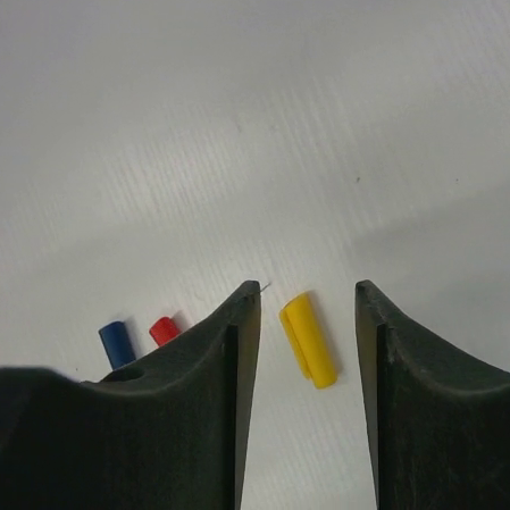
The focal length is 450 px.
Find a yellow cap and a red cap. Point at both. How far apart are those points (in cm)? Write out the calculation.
Yellow cap: at (299, 322), depth ~ 19.9 cm
Red cap: at (162, 331), depth ~ 21.7 cm
Difference across the image ~ 6.8 cm
Depth difference = 21.7 - 19.9 = 1.8 cm
Distance = sqrt(difference across the image**2 + depth difference**2) = sqrt(6.8**2 + 1.8**2) = 7.0 cm
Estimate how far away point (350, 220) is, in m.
0.196
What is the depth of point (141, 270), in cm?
22.8
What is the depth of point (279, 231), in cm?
20.5
